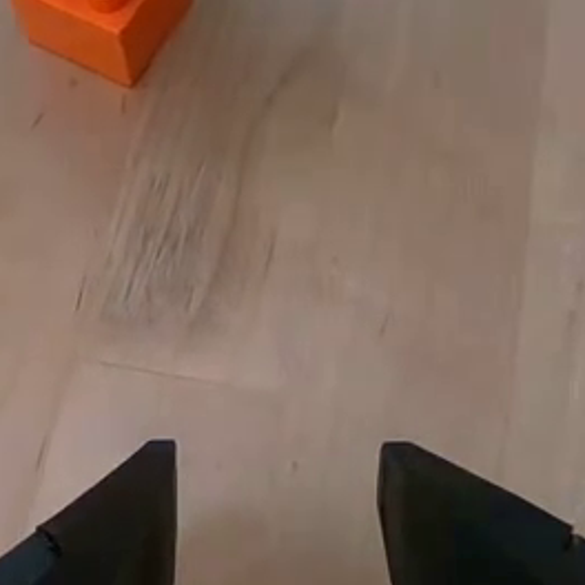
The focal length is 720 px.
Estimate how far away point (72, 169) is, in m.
0.169
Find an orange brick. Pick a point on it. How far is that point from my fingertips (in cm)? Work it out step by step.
Where the fingertips would meet: pixel (278, 487), depth: about 11.0 cm
Orange brick: pixel (100, 3), depth: about 15.7 cm
Ahead = object depth - fingertip depth = 15.7 - 11.0 = 4.7 cm
Right of the fingertips: about -3.5 cm
Down from the fingertips: about -9.8 cm
Total distance = sqrt(ahead^2 + right^2 + down^2) = sqrt(4.7^2 + (-3.5)^2 + (-9.8)^2) = 11.4 cm
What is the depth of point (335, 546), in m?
0.144
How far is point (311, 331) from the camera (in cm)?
15.6
